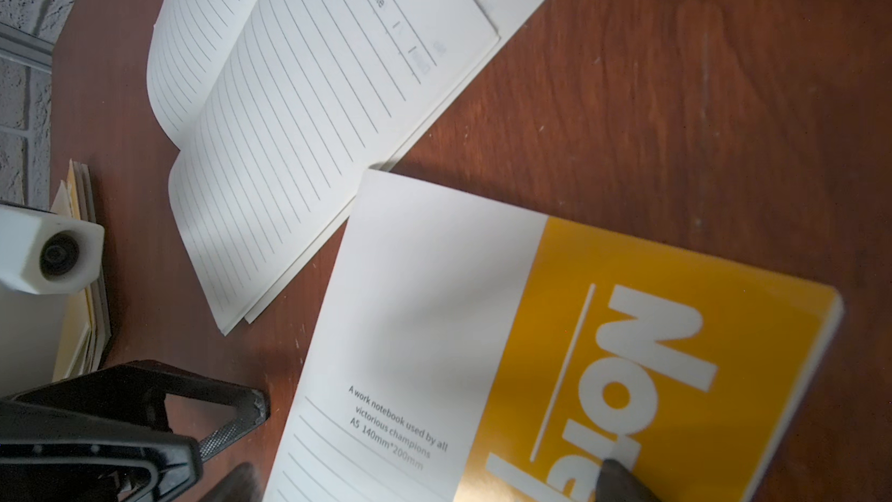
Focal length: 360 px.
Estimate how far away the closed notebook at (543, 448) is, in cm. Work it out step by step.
Actual size ≈ 15.9 cm
Edge pixels: (298, 385), (749, 501)
Apparent size = √((749 − 298)² + (501 − 385)²) = 466 px
Distance from the camera = focal length × actual size / apparent size = 360 × 15.9 / 466 = 12.3 cm
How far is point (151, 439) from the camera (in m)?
0.136
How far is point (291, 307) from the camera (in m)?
0.177
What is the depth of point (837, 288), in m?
0.072
